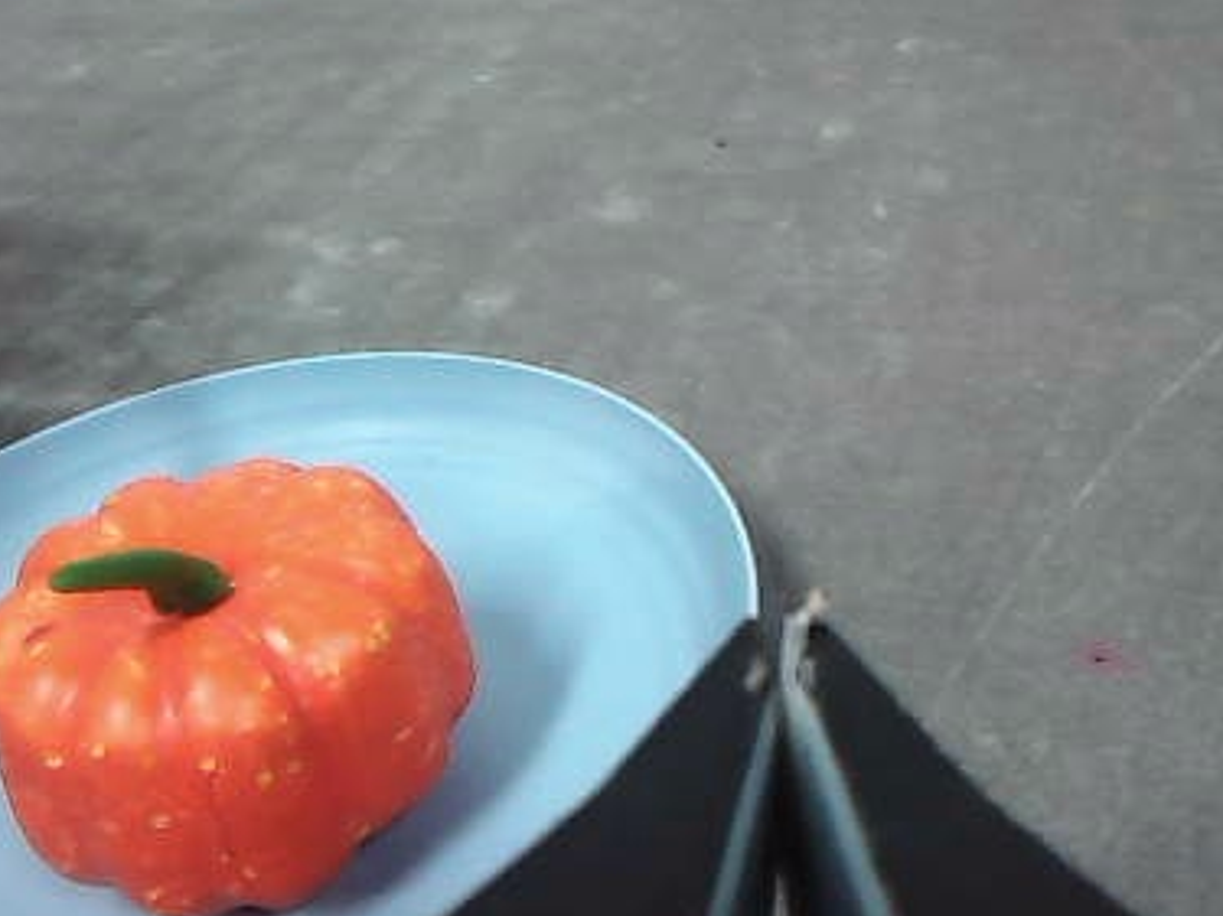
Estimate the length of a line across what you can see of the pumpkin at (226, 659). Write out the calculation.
True size ≈ 7.8 cm
Edges: (196, 476), (268, 910)
Size in the image = √((268 − 196)² + (910 − 476)²) = 440 px
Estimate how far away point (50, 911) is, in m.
0.261
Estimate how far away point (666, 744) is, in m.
0.101
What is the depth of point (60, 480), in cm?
34.0
